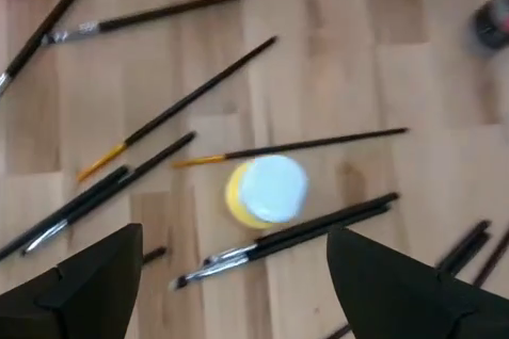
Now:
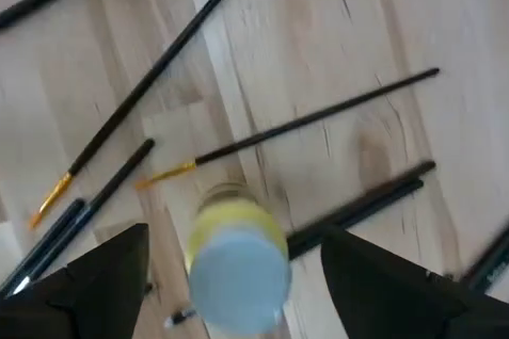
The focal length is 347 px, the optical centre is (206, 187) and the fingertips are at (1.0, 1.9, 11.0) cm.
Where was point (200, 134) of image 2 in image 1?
[230, 137]
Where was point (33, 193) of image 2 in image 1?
[88, 153]
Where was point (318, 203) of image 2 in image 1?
[310, 206]
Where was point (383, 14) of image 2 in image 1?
[373, 85]
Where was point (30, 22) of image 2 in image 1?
[124, 33]
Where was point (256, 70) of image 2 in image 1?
[280, 101]
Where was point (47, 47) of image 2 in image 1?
[132, 53]
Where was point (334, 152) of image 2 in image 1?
[327, 172]
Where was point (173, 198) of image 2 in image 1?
[200, 181]
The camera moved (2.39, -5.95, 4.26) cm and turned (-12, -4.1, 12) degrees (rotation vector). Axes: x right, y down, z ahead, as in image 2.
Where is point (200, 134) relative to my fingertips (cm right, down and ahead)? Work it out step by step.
Match in image 1: (230, 137)
Lens distortion: small
With the camera's turn undone = (230, 137) rotated by (12, 4.1, -12) degrees = (237, 52)
Parallax in y = 52 - 134 = -82 px
Pixels from centre = 52 - 187 = -135 px
Depth = (focal length * move down - pixels from centre * move ahead) / parallax = (347 * (-5.95) - (-135) * 4.26) / (-82) = (-2064.65 - (-575.1)) / (-82) = -1489.55 / (-82) = 18.2 cm
Right of the camera = (x - centre x) * depth / focal length = (200 - 206) * 18.2 / 347 = -0.3 cm
Down from the camera = (y - centre y) * depth / focal length = (134 - 187) * 18.2 / 347 = -2.8 cm
Offset = (right, down, depth) - fingertips = (-0.3, -2.8, 18.2) - (1.0, 1.9, 11.0) = (-1.3, -4.7, 7.2) cm
Is that point where the fingertips would close? no
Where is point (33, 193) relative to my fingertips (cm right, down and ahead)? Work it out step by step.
Match in image 1: (88, 153)
Lens distortion: small
With the camera's turn undone = (88, 153) rotated by (12, 4.1, -12) degrees = (99, 103)
Parallax in y = 103 - 193 = -90 px
Pixels from centre = 103 - 187 = -84 px
Depth = (focal length * move down - pixels from centre * move ahead) / parallax = (347 * (-5.95) - (-84) * 4.26) / (-90) = (-2064.65 - (-357.84)) / (-90) = -1706.81 / (-90) = 19.0 cm
Right of the camera = (x - centre x) * depth / focal length = (33 - 206) * 19.0 / 347 = -9.5 cm
Down from the camera = (y - centre y) * depth / focal length = (193 - 187) * 19.0 / 347 = 0.3 cm
Offset = (right, down, depth) - fingertips = (-9.5, 0.3, 19.0) - (1.0, 1.9, 11.0) = (-10.5, -1.6, 8.0) cm
Is that point where the fingertips would close? no
